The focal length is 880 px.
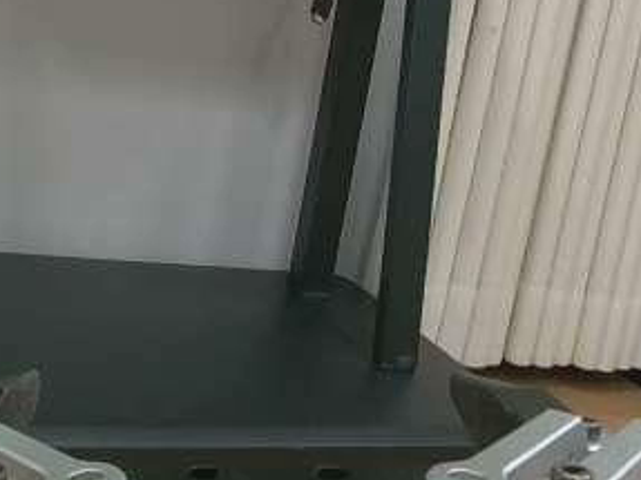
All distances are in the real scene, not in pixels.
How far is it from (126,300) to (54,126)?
0.787 feet

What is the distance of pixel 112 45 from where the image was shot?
0.994 metres

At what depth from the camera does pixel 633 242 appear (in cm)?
114.3

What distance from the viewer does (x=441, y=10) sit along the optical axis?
0.859 metres

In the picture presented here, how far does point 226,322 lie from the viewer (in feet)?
2.974

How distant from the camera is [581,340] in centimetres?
115.7

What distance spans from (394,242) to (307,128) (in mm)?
303

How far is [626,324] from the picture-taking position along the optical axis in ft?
3.847

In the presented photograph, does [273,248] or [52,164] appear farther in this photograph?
[273,248]

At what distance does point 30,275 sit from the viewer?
92.2cm

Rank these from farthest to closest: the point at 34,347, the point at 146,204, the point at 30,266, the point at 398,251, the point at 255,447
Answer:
the point at 146,204 → the point at 30,266 → the point at 398,251 → the point at 34,347 → the point at 255,447

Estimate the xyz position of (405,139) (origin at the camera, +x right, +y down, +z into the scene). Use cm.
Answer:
(7.9, -9.8, 85.5)

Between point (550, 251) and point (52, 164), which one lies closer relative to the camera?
point (52, 164)

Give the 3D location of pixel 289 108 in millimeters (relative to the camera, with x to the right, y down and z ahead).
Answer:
(-41, -167, 1099)

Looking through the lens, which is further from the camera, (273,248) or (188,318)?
(273,248)

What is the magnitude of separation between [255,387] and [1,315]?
0.829 feet

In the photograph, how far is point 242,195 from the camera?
3.639 ft

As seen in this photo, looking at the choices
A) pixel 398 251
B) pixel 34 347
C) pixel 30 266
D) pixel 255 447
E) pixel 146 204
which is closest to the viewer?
pixel 255 447

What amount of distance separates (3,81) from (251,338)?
0.412 metres

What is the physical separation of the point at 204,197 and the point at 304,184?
13.4cm

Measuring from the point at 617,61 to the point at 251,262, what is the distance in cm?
50.4

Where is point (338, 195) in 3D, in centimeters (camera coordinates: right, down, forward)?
(1.8, -5.4, 103.5)

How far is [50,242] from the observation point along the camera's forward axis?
3.388 feet
